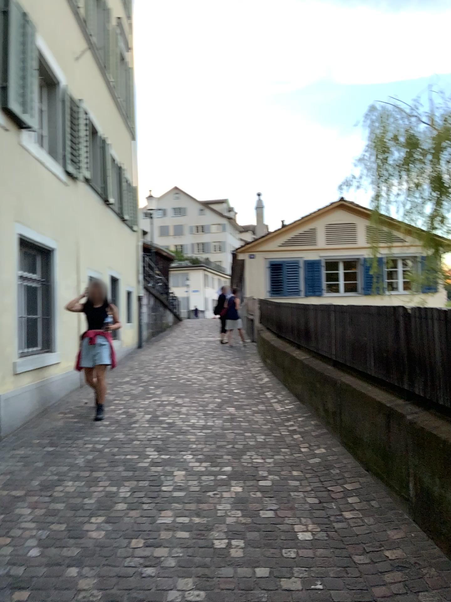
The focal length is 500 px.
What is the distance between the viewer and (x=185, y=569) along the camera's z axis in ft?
8.72

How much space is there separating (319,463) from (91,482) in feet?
6.01

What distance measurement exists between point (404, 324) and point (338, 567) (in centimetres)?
156

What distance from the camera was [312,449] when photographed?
452cm

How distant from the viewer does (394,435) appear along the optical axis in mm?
3334

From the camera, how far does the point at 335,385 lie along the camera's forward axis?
4.75m

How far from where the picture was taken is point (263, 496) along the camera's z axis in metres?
3.57

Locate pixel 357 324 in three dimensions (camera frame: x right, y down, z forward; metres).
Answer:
(1.13, 0.26, 4.30)

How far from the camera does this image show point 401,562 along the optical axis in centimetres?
271

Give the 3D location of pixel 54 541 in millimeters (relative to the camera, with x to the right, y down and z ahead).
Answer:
(-997, 1440, 2939)

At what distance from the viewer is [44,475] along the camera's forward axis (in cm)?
398

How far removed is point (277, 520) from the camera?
3.21 m

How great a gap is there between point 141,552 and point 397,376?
202 centimetres

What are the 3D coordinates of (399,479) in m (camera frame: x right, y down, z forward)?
(1.13, 1.20, 3.25)

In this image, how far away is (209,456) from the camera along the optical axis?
441 centimetres
